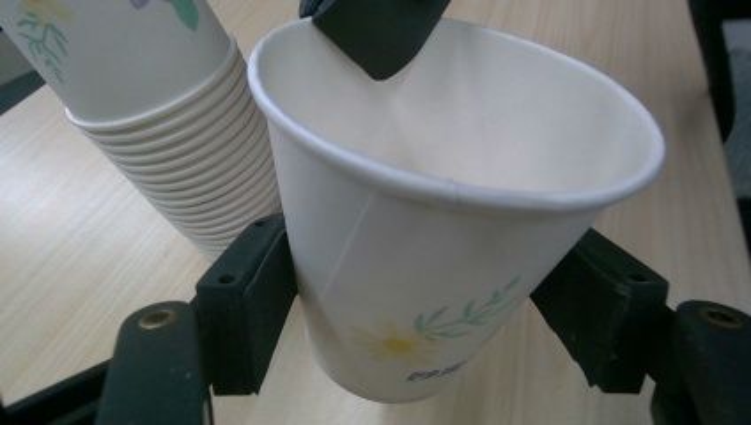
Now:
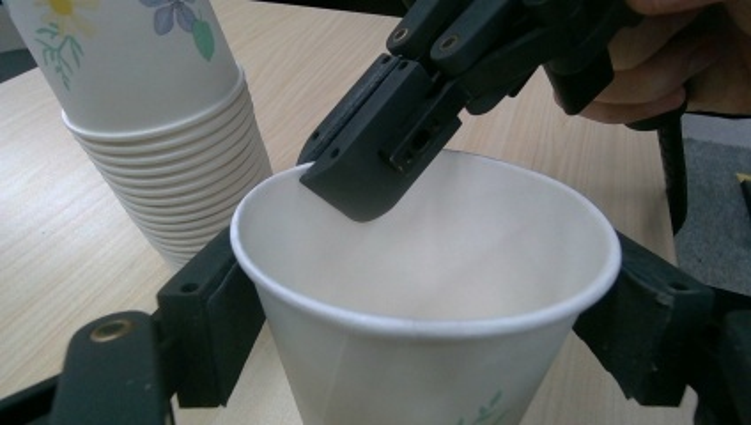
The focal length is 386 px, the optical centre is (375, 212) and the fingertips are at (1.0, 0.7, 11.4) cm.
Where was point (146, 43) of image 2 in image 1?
[126, 19]
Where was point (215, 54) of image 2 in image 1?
[200, 22]
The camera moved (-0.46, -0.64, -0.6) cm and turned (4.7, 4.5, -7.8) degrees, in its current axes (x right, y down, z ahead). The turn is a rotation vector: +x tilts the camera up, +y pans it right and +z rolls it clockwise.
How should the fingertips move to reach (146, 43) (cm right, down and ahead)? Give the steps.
Same point in image 1: (126, 19)
Lens distortion: small
With the camera's turn undone = (126, 19) rotated by (-4.7, -4.5, 7.8) degrees = (120, 14)
Disparity in y = 14 - 43 = -29 px
Pixels from centre = 14 - 212 = -198 px
Depth = (focal length * move down - pixels from centre * move ahead) / disparity = (386 * (-0.64) - (-198) * (-0.6)) / (-29) = (-247.04 - 118.8) / (-29) = -365.84 / (-29) = 12.6 cm
Right of the camera ≈ -7.6 cm
Down from the camera ≈ -5.6 cm
Offset = (right, down, depth) - fingertips = (-7.6, -5.6, 12.6) - (1.0, 0.7, 11.4) = (-8.6, -6.3, 1.2) cm
Between the fingers? no
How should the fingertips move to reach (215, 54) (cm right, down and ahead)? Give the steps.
Same point in image 1: (200, 22)
Lens distortion: small
With the camera's turn undone = (200, 22) rotated by (-4.7, -4.5, 7.8) degrees = (196, 30)
Disparity in y = 30 - 54 = -24 px
Pixels from centre = 30 - 212 = -182 px
Depth = (focal length * move down - pixels from centre * move ahead) / disparity = (386 * (-0.64) - (-182) * (-0.6)) / (-24) = (-247.04 - 109.2) / (-24) = -356.24 / (-24) = 14.8 cm
Right of the camera ≈ -6.2 cm
Down from the camera ≈ -6.2 cm
Offset = (right, down, depth) - fingertips = (-6.2, -6.2, 14.8) - (1.0, 0.7, 11.4) = (-7.2, -6.9, 3.4) cm
Between the fingers? no
